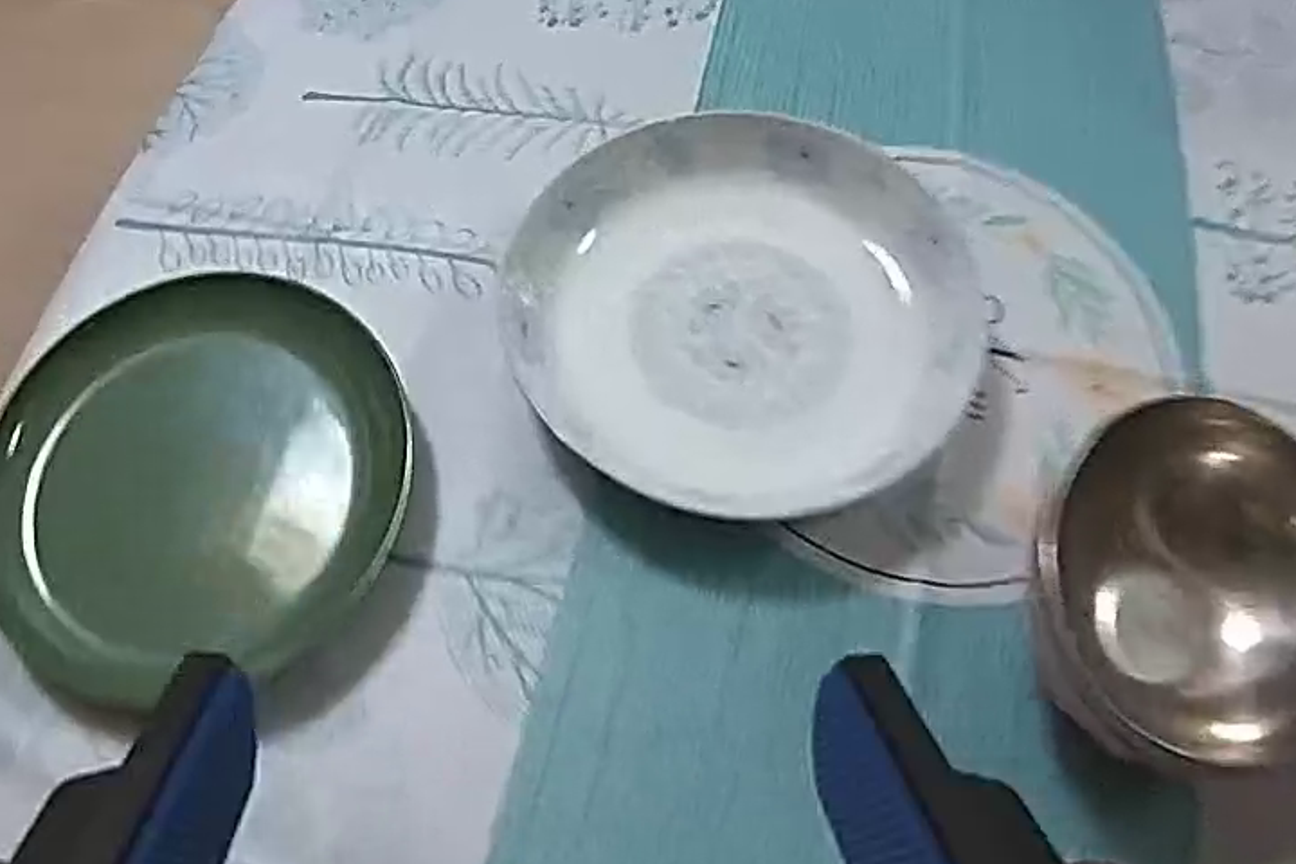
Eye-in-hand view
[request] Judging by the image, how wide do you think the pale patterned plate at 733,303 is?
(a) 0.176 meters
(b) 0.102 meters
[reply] (a)
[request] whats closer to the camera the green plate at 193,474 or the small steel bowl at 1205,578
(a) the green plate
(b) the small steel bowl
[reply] (b)
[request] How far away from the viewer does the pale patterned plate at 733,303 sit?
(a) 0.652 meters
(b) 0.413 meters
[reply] (b)
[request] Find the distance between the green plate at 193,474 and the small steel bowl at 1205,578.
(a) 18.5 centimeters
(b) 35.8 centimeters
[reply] (b)
